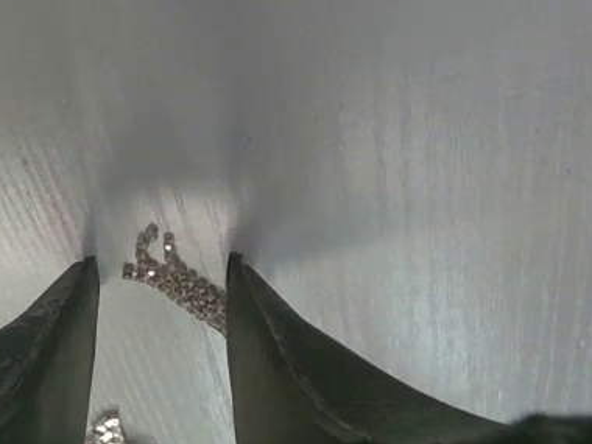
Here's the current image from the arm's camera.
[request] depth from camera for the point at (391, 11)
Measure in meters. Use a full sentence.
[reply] From the viewpoint of this photo, the point at (391, 11) is 0.121 meters away.
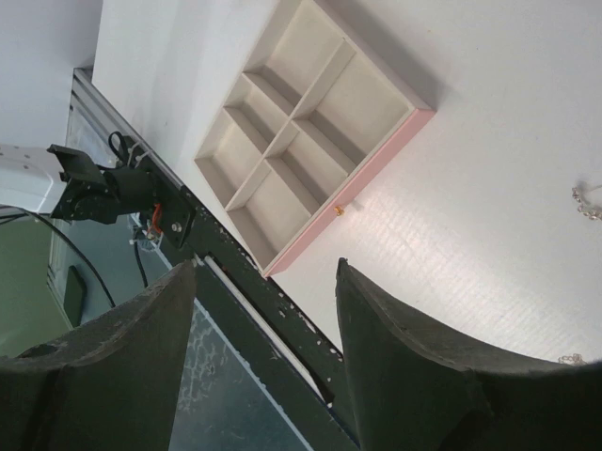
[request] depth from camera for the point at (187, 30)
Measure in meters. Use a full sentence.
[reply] From the viewpoint of this photo, the point at (187, 30) is 0.476 meters away.
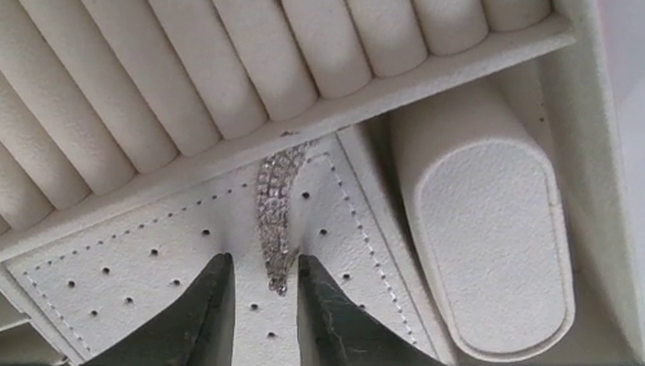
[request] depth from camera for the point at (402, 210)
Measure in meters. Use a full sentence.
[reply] From the viewpoint of this photo, the point at (402, 210) is 0.147 meters away.
